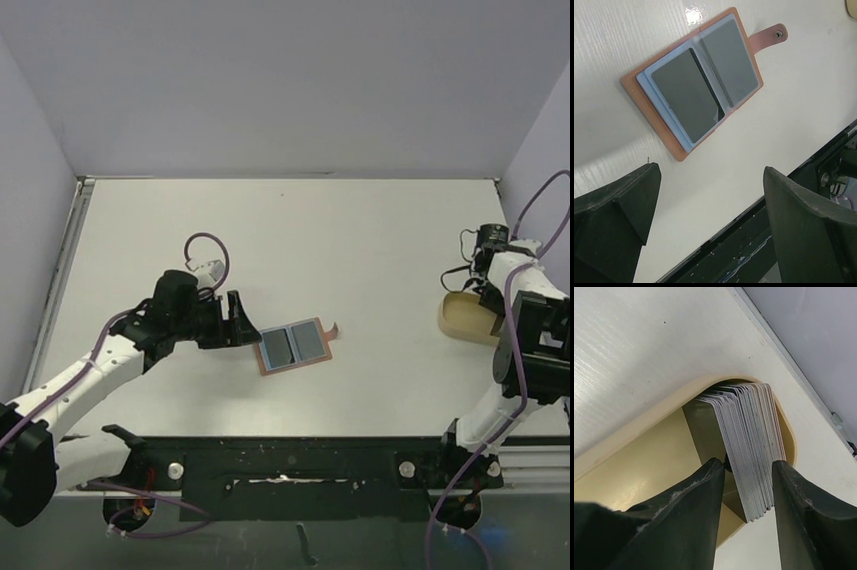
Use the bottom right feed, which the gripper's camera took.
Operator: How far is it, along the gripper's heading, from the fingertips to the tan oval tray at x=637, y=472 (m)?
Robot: 0.01
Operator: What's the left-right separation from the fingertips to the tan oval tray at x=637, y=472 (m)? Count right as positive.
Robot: -0.08
